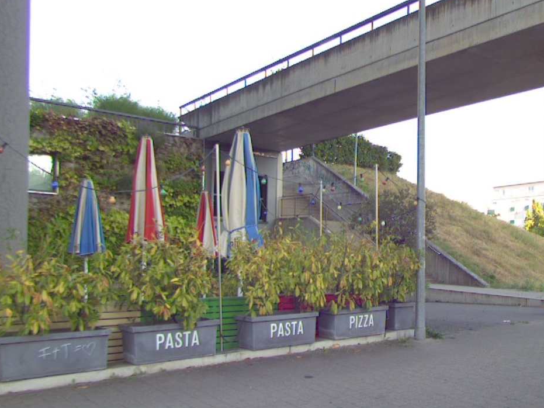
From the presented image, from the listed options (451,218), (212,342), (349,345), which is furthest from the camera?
(451,218)

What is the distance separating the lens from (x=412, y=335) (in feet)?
28.3

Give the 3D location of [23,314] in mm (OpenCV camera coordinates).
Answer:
(-2371, 1039, 5990)

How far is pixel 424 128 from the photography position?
882 centimetres

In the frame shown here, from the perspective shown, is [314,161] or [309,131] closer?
[309,131]

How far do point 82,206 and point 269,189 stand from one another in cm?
914

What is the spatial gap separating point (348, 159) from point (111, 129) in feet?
41.4

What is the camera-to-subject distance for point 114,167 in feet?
68.2

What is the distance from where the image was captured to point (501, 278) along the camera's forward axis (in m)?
19.9

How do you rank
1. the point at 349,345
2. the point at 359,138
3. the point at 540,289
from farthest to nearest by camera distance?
the point at 359,138 → the point at 540,289 → the point at 349,345

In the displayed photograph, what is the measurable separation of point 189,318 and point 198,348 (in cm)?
39

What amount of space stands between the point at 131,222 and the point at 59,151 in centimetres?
807

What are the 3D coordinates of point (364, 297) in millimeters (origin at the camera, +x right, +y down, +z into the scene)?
(1356, 1316, 8373)

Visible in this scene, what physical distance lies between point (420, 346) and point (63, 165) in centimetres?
1512

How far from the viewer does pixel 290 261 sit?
7.77 metres

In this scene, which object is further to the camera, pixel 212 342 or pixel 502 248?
pixel 502 248

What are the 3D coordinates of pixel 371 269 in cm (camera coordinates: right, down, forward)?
(146, 92, 840)

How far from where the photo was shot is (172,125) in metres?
25.0

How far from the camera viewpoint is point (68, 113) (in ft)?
77.6

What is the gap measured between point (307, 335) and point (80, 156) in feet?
47.5

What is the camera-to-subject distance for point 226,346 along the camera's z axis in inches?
295

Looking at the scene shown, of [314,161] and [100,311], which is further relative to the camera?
[314,161]

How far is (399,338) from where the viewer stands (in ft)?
27.6
